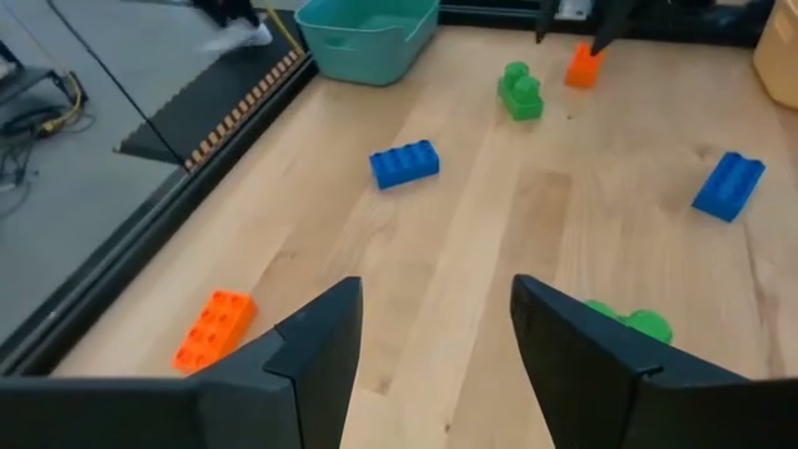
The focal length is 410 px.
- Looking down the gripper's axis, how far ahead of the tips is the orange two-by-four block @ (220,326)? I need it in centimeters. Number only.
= 16
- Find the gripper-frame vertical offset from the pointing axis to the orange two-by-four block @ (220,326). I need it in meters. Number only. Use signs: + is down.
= 0.11
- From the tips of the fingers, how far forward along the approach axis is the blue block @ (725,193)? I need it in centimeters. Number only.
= 23
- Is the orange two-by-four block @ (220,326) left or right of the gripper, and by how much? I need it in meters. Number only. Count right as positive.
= -0.15
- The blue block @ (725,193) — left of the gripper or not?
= No
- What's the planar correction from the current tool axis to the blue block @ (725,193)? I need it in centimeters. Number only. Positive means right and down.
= 26, 3
